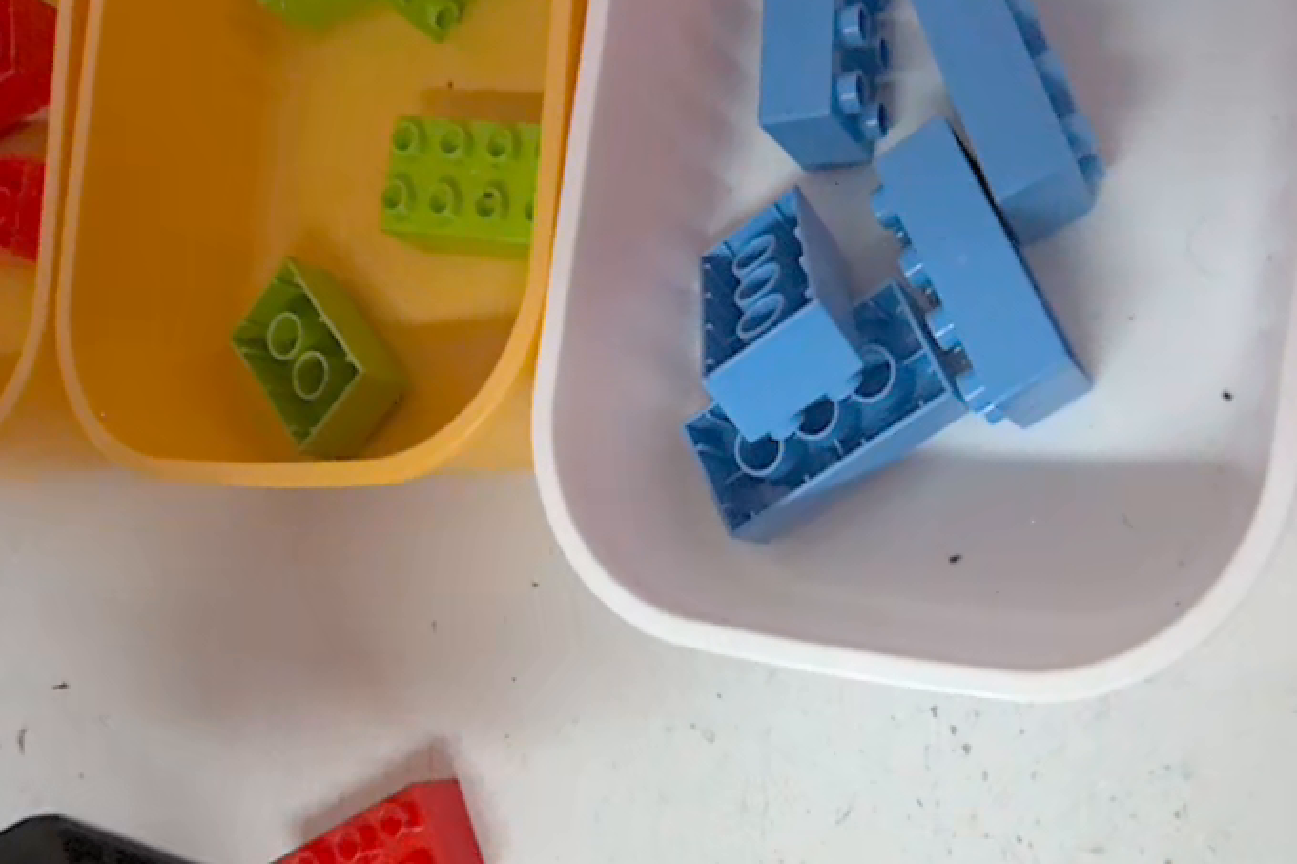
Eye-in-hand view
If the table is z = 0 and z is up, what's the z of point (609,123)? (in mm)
59 mm

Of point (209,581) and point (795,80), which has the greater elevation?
Point (795,80)

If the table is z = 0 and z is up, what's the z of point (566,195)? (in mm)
67 mm

